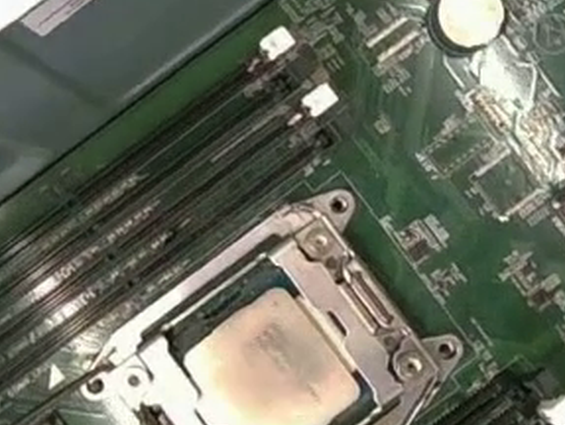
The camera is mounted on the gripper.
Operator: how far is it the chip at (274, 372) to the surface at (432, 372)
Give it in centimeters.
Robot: about 4.8 centimetres
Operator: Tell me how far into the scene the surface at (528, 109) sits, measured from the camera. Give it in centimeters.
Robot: about 24.6 centimetres
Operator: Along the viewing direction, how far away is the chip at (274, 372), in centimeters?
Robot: about 23.5 centimetres
